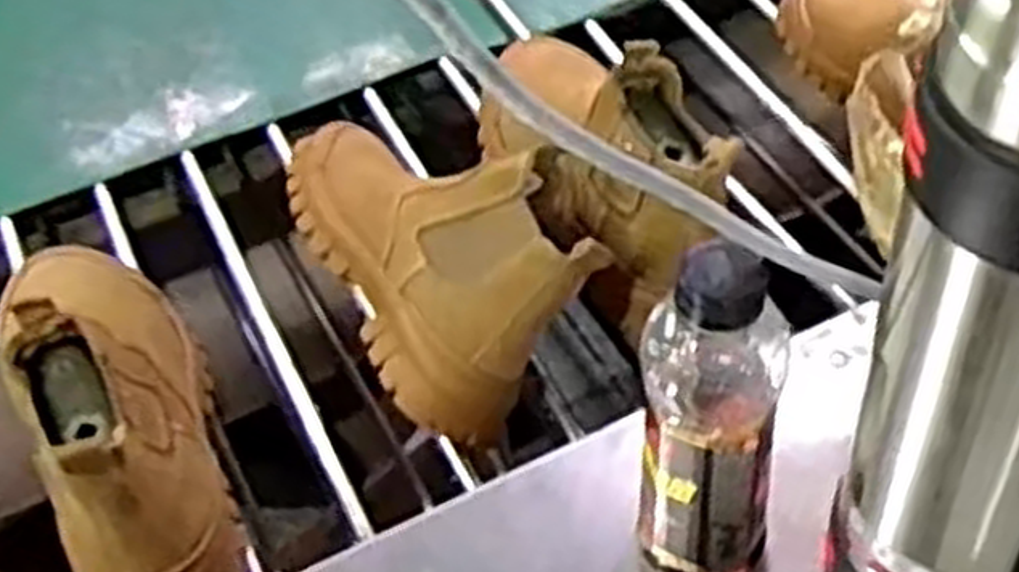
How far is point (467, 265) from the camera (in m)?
0.828
